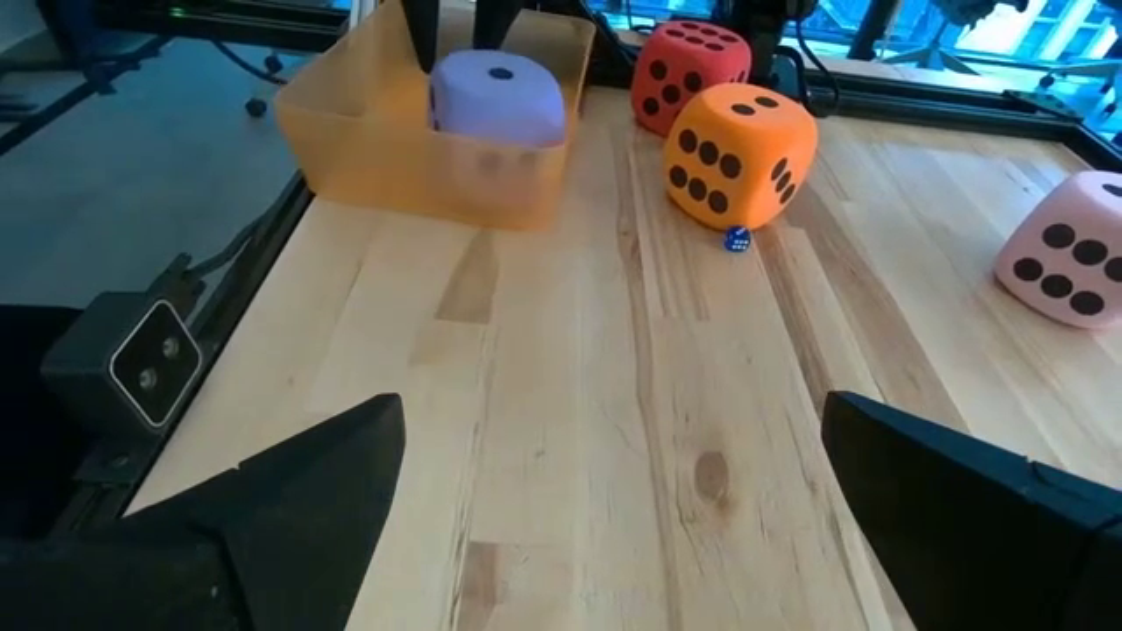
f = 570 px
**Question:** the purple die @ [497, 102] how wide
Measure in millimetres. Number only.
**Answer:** 86

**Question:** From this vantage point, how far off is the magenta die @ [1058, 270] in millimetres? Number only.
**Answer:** 373

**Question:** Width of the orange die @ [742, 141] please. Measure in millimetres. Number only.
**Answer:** 100

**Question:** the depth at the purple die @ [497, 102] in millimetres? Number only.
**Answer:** 353

